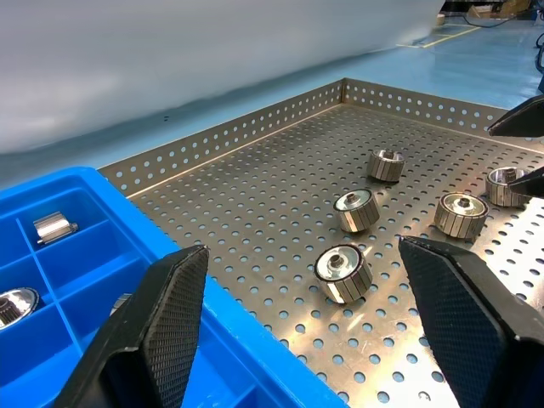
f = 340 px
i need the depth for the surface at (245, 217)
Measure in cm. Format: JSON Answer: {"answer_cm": 32.0}
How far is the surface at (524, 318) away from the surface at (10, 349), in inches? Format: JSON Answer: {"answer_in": 9.1}
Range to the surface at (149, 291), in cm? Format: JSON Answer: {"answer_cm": 7.3}
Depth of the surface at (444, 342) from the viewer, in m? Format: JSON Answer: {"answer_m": 0.079}
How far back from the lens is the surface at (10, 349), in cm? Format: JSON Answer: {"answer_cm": 18.0}
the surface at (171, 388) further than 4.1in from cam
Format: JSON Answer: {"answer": false}
